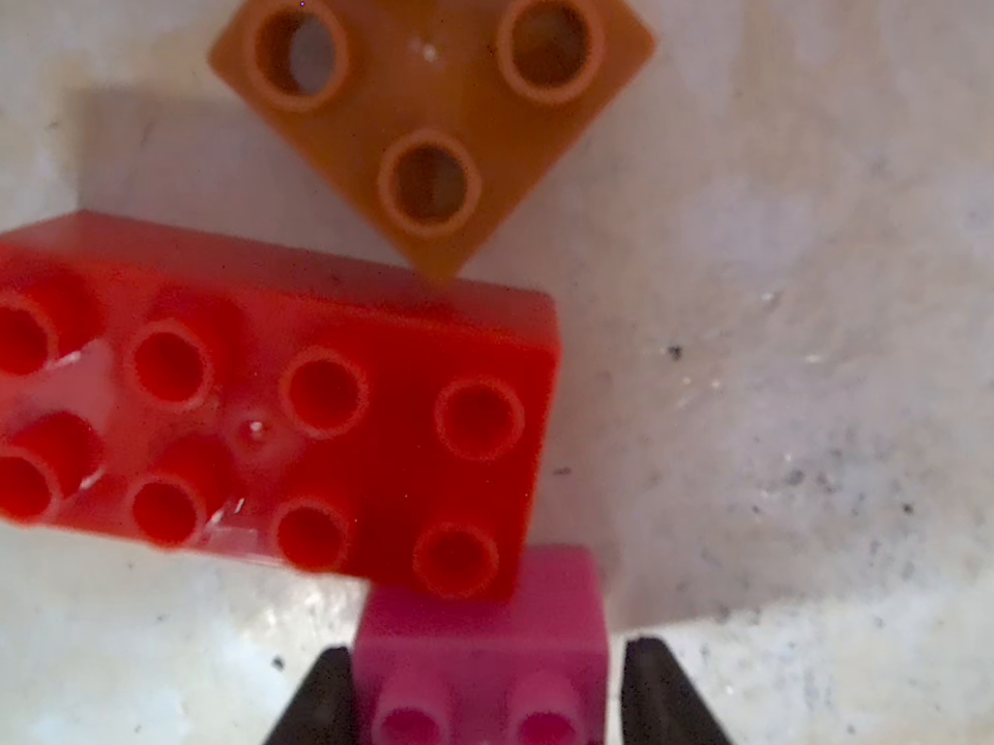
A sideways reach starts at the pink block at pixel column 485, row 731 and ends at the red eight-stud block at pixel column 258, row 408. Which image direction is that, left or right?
left

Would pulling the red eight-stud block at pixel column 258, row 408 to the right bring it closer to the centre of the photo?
yes

